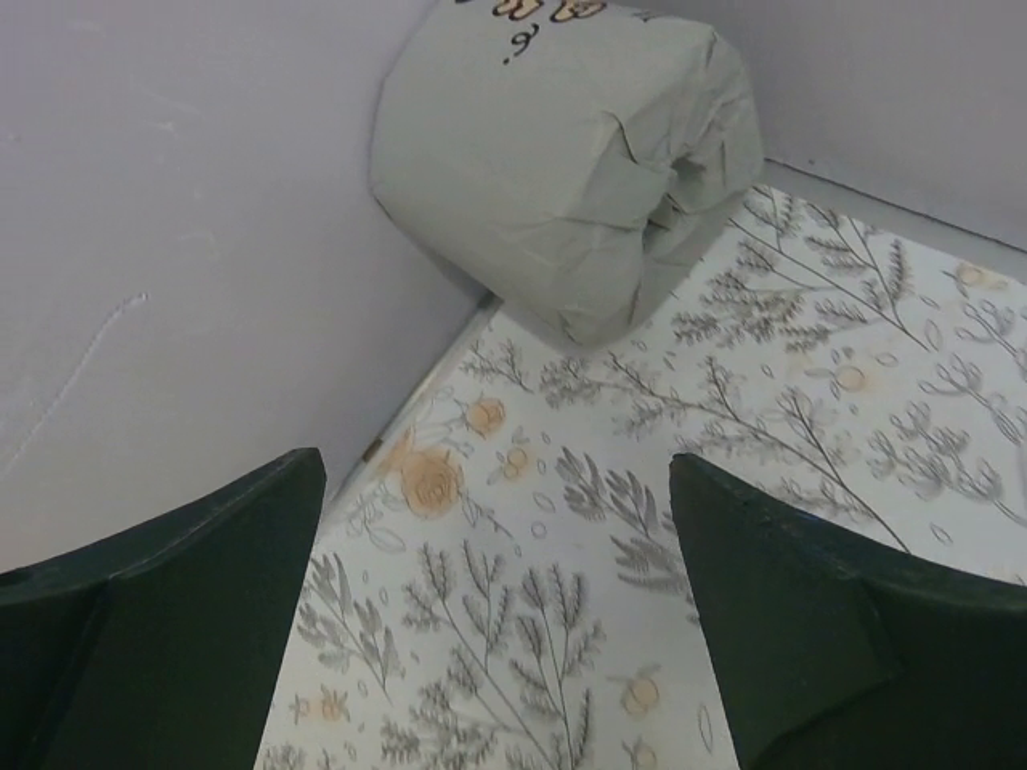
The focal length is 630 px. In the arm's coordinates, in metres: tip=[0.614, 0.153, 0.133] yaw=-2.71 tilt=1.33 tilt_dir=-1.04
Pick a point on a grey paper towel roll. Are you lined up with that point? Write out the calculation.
Grey paper towel roll: pixel (568, 145)
Spot straight below the gripper: (599, 549)
Offset right in the picture ≈ 0.021 m (measured parallel to the ground, though from here the point appears left of the landing spot)
Offset up in the picture ≈ 0.100 m
Picture right, in the arm's axes = (cos(yaw), sin(yaw)) = (cos(-2.71), sin(-2.71)) = (-0.908, -0.418)
Picture up, in the arm's axes = (-sin(yaw), cos(yaw)) = (0.418, -0.908)
Move = offset right · picture right + offset up · picture up = 0.021 · (-0.908, -0.418) + 0.100 · (0.418, -0.908) = (0.023, -0.100) m
Goal = tip + move = (0.614, 0.153) + (0.023, -0.100) = (0.637, 0.053) m
Length of the move = √(0.023² + (-0.100)²) = 0.103 m
Lined up (within 0.02 m)? 0.103 ≥ 0.02, so no
